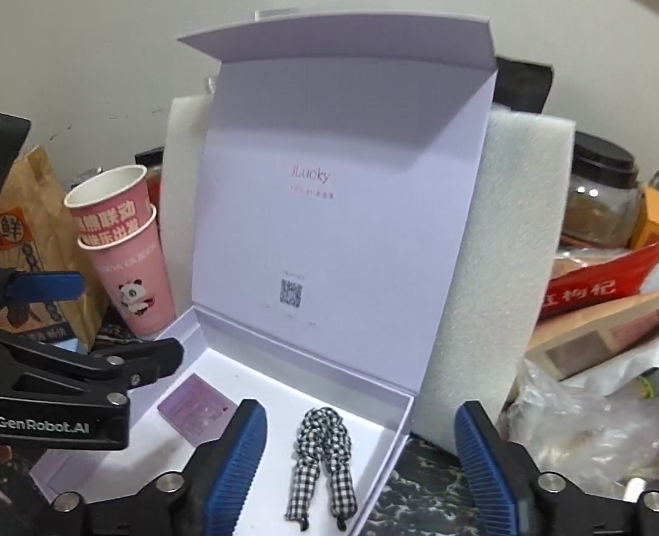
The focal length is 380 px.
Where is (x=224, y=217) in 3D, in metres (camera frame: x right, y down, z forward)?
(-0.088, -0.043, 0.309)

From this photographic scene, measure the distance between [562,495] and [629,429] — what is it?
0.153 metres

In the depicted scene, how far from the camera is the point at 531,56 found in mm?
349

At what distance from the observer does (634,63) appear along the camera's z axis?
29.9 cm

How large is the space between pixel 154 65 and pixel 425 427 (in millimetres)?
595

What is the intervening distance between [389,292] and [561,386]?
126mm

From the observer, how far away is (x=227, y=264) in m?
0.315

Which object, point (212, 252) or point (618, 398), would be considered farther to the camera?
point (212, 252)

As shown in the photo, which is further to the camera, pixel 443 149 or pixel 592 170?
pixel 592 170

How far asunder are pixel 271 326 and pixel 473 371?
6.37 inches

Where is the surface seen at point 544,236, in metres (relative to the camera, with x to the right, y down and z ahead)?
(0.119, -0.020, 0.186)

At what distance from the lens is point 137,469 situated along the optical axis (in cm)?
26.0

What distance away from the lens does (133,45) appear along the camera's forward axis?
464 mm

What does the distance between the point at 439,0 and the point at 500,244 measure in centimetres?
32.9

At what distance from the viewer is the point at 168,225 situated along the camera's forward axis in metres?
0.354

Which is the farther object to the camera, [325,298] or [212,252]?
[212,252]

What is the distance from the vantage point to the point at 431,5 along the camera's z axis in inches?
13.87

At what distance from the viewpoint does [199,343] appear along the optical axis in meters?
0.359

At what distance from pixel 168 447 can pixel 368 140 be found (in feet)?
0.951

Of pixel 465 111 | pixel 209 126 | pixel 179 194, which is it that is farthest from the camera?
pixel 179 194

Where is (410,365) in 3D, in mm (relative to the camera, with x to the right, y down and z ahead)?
(55, 67, 251)

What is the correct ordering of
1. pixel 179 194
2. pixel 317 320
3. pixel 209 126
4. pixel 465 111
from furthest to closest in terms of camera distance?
pixel 179 194 → pixel 209 126 → pixel 317 320 → pixel 465 111

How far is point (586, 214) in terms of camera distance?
1.039ft
